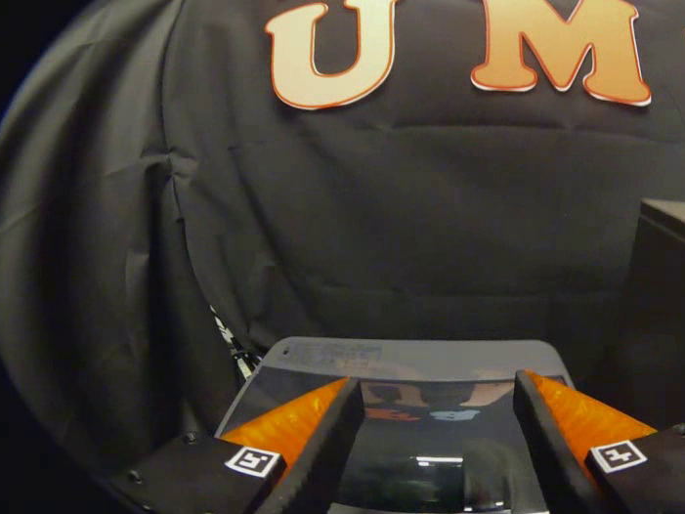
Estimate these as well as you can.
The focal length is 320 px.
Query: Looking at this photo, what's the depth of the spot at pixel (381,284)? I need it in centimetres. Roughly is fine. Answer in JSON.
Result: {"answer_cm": 74}
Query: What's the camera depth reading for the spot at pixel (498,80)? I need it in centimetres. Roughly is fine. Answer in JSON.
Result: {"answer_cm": 44}
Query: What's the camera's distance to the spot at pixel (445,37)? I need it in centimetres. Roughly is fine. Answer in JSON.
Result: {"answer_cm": 44}
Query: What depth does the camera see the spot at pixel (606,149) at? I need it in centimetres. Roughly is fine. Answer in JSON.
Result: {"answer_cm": 41}
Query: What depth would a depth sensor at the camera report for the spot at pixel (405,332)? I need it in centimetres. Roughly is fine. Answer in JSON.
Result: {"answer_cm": 77}
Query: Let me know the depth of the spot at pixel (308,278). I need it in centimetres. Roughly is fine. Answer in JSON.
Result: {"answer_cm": 82}
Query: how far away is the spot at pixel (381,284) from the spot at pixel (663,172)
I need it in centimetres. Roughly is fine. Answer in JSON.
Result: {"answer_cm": 69}
